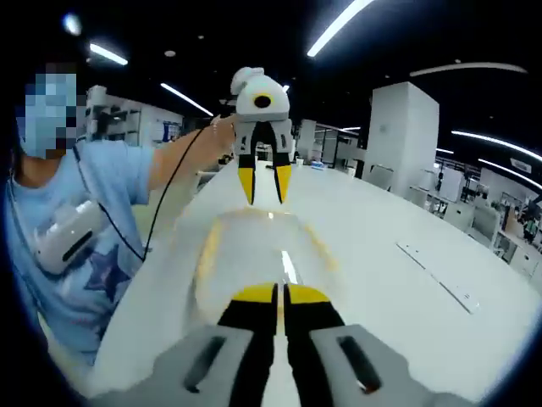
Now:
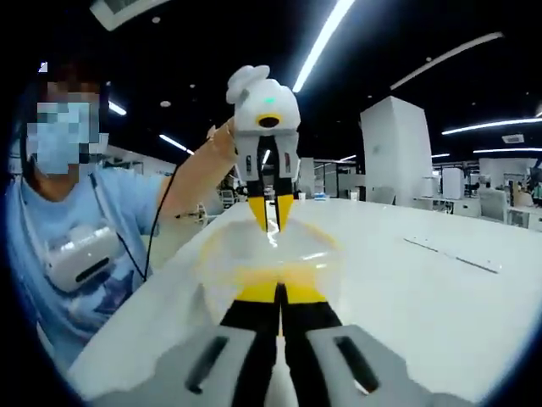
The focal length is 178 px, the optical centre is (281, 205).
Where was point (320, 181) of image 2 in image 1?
[319, 146]
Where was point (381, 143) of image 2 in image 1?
[389, 124]
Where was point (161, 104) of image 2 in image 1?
[165, 54]
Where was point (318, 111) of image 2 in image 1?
[329, 78]
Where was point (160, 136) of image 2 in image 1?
[161, 84]
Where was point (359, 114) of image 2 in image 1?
[372, 90]
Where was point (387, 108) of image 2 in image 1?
[402, 93]
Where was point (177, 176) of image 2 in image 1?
[171, 153]
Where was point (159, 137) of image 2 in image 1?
[160, 86]
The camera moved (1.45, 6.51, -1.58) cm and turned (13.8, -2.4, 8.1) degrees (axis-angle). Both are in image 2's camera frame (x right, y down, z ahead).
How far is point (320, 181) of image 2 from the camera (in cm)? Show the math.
Match in image 1: (319, 146)
Lens distortion: small
Without the rotation = (319, 146) rotated by (-13.8, 2.4, -8.1) degrees = (319, 185)
Shift in y = 185 - 181 = 4 px, too small to triangulate
Depth by eye ~ 587.8 cm
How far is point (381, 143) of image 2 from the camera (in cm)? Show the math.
Match in image 1: (389, 124)
Lens distortion: too large to triangulate
Depth by eye ~ 281.7 cm
